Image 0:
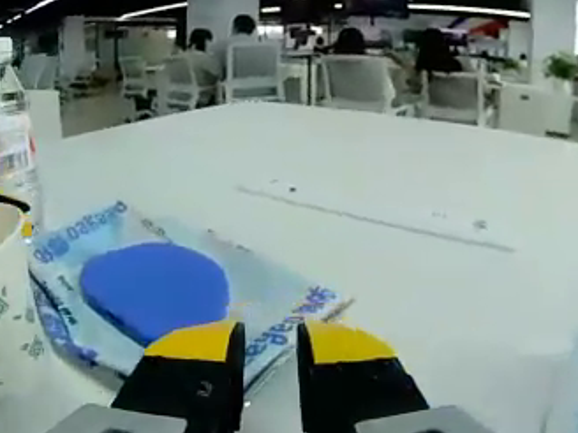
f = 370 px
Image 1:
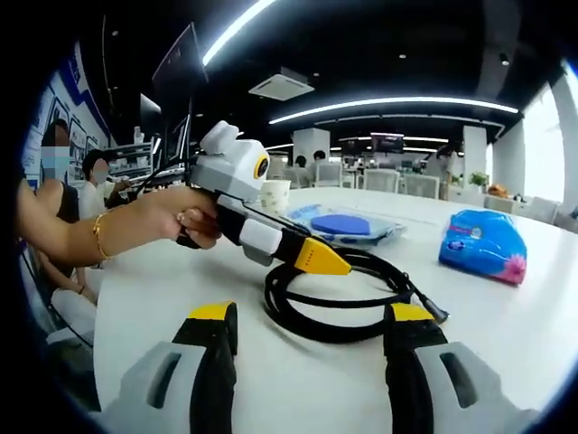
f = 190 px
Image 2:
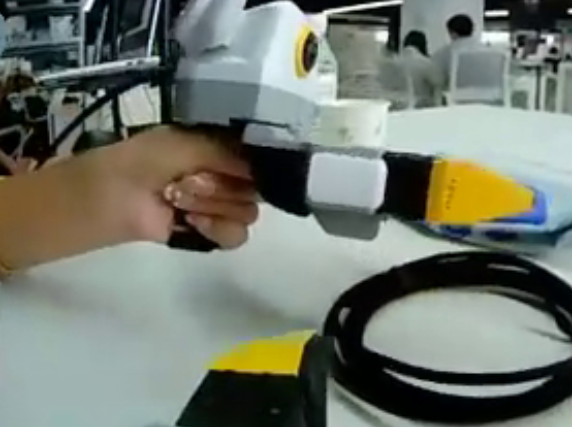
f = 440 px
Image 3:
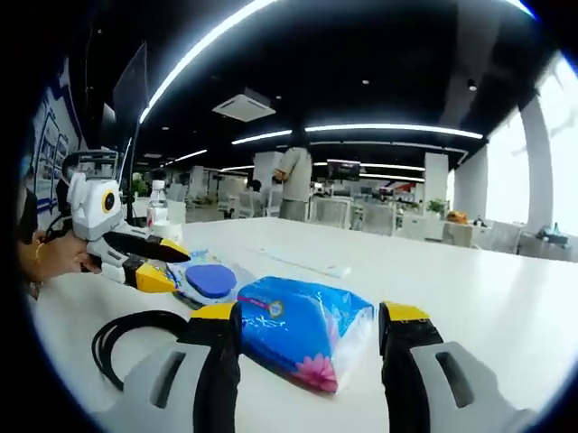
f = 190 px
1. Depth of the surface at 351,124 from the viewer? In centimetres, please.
399.8 cm
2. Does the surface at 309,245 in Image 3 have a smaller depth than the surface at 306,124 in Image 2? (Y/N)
N
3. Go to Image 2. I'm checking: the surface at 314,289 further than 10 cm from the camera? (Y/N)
Y
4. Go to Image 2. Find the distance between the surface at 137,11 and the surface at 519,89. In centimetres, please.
348.6 cm
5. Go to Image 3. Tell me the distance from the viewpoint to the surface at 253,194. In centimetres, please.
365.9 cm
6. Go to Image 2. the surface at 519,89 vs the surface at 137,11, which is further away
the surface at 519,89
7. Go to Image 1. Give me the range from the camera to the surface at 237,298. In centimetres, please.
16.0 cm
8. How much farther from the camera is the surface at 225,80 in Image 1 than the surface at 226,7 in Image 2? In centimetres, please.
260.9 cm
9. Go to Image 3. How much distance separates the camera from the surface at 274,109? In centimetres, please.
343.9 cm
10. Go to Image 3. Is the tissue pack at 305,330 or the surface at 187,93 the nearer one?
the tissue pack at 305,330
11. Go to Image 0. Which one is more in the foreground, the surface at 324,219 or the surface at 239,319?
the surface at 239,319
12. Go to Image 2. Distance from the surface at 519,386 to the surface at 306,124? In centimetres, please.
18.0 cm
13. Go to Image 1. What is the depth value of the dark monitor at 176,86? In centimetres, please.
62.9 cm
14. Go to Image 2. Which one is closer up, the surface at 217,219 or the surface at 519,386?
the surface at 519,386
